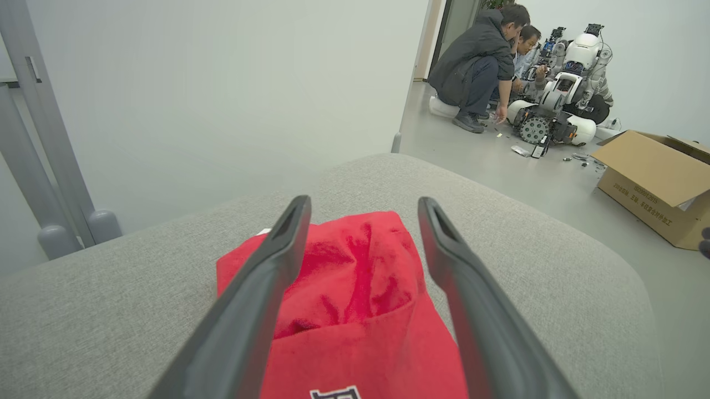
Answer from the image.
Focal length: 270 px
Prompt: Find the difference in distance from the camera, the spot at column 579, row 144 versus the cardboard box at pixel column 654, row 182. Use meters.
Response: 1.44 metres

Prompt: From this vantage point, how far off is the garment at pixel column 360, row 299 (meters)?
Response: 0.15 metres

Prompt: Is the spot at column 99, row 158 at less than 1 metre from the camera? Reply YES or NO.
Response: YES

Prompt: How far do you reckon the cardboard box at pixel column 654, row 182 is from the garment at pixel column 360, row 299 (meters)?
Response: 2.16 metres

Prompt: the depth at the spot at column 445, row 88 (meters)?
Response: 2.62 metres

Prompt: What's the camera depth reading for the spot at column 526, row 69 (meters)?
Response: 2.85 metres

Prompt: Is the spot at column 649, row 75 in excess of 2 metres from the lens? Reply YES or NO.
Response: YES

